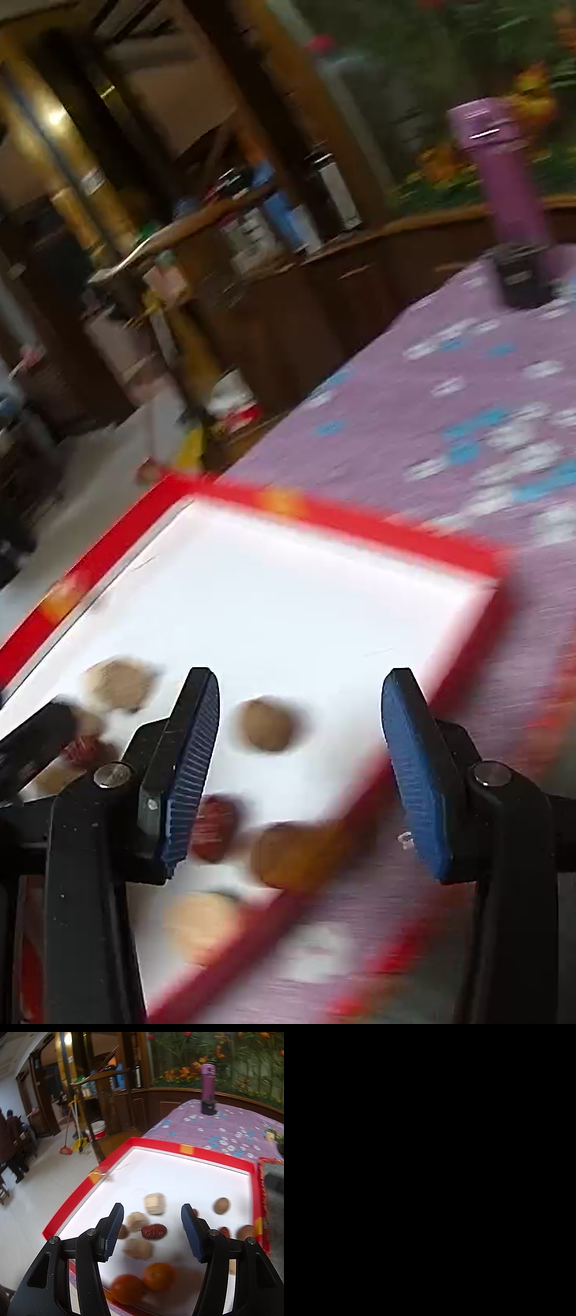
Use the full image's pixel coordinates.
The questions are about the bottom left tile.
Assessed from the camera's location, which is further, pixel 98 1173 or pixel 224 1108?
pixel 224 1108

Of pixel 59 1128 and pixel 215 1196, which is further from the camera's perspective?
pixel 59 1128

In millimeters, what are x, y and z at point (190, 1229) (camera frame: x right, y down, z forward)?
(34, 40, 86)

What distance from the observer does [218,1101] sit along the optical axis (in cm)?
102.3

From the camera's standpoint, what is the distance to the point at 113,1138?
1.01 metres

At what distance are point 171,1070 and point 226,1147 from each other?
128.3 centimetres

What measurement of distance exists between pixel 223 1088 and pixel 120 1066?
1188 millimetres

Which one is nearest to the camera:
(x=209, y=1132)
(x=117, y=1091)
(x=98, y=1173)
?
(x=98, y=1173)

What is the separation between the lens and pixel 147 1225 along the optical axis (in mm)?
155

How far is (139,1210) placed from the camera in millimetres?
185

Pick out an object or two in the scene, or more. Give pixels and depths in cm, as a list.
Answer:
- purple bottle [208, 1091]: 46.0 cm
- red-rimmed white tray [219, 1158]: 21.7 cm
- brown round fruit [221, 1205]: 14.8 cm
- red date [154, 1231]: 14.5 cm

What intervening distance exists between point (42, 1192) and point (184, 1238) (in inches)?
72.79

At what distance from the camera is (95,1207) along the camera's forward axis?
7.81 inches

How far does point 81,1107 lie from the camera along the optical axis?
169.7 centimetres

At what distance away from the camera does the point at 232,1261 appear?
0.332 feet

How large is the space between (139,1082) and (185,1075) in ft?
1.80

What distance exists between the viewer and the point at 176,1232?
0.15 m

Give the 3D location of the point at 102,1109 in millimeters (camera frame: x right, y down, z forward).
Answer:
(-303, -484, 912)
